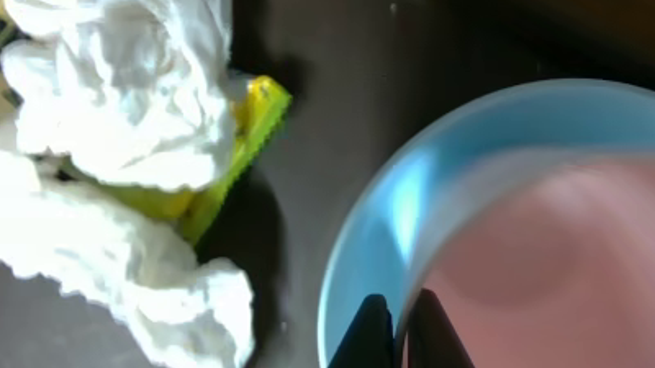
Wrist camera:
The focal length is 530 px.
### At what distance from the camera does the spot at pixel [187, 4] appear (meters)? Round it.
0.14 meters

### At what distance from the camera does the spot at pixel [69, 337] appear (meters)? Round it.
0.19 meters

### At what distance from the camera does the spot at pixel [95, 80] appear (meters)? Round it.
0.14 meters

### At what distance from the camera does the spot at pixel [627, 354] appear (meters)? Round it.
0.13 meters

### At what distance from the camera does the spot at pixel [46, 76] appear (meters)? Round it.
0.13 meters

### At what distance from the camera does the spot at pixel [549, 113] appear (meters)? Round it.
0.12 meters

